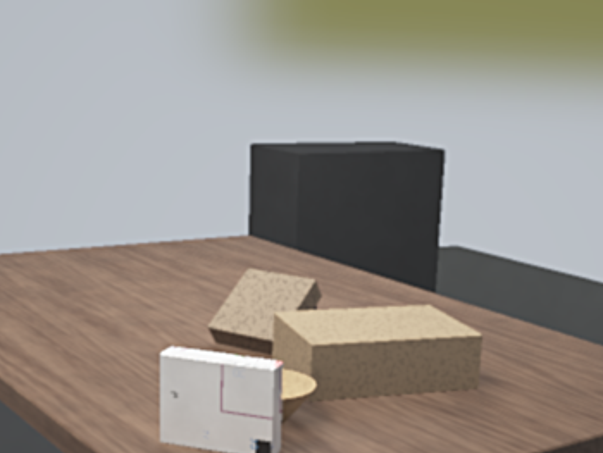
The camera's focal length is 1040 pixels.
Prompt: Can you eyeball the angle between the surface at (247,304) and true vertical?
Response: 55°

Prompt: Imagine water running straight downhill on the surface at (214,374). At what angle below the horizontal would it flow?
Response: 90°

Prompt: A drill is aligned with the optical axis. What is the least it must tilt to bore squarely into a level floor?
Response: 81°

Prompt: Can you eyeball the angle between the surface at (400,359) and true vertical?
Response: 0°

